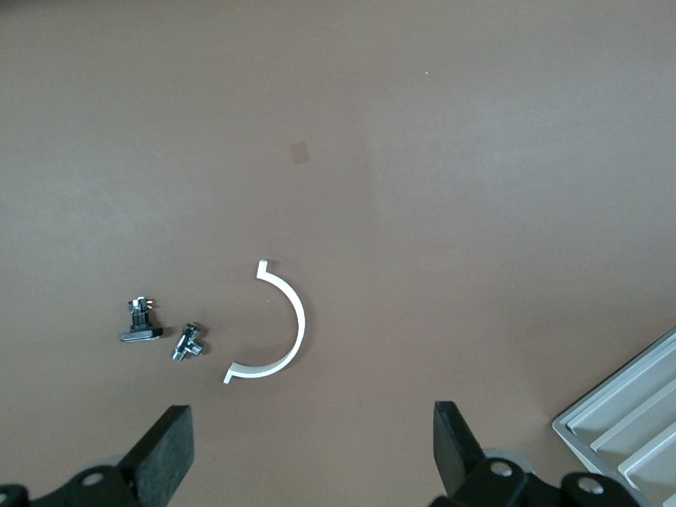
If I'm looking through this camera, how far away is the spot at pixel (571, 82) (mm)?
582

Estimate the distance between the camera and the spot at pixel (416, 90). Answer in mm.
587

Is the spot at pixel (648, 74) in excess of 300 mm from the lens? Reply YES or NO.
YES

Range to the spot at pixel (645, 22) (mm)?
572

